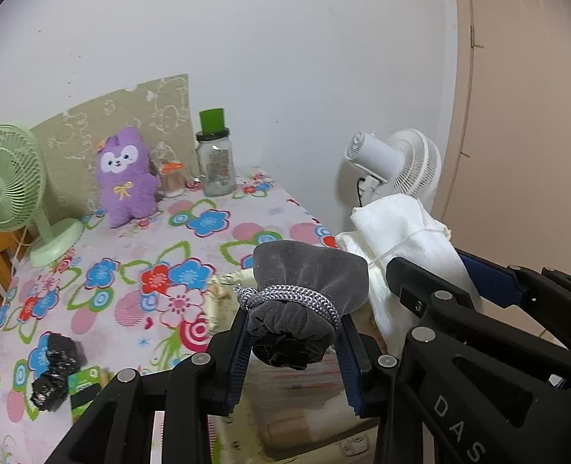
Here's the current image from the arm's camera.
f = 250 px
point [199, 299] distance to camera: 12 inches.
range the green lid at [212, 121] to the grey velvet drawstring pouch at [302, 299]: 19 inches.
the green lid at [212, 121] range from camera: 19 inches.
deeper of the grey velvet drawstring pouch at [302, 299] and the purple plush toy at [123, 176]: The purple plush toy.
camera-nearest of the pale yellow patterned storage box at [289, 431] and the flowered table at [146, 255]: The pale yellow patterned storage box.
